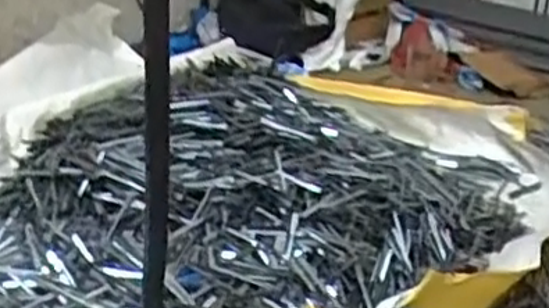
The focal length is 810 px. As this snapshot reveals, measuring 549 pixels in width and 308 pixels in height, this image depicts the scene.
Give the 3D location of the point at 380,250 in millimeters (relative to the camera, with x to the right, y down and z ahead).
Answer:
(102, 93, 793)

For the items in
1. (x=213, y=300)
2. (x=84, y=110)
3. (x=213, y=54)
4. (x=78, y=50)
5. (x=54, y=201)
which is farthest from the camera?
(x=78, y=50)

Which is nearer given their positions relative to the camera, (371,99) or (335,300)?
(335,300)

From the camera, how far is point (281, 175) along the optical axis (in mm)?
910

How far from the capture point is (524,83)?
147.9cm

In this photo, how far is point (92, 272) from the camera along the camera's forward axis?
766mm

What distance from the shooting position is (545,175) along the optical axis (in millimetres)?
1053

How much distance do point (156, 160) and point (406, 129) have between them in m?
0.90

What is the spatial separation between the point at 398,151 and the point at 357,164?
121 millimetres

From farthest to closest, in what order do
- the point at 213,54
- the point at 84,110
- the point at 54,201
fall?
1. the point at 213,54
2. the point at 84,110
3. the point at 54,201

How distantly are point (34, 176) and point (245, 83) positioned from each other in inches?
12.80

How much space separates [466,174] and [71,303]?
22.71 inches

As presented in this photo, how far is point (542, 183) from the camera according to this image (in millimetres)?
1037

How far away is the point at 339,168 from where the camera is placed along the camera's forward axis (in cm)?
92.6

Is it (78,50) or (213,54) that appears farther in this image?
(78,50)

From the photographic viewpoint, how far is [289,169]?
0.92 m

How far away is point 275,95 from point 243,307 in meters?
0.45

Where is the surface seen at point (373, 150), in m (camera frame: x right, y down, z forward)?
(0.120, -0.004, 0.992)

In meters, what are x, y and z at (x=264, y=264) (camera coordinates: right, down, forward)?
(-0.009, 0.107, 0.787)

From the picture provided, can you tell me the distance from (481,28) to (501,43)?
0.09m

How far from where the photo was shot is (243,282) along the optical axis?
2.473ft

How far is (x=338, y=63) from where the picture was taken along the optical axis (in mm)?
1566

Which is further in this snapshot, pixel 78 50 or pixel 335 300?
pixel 78 50
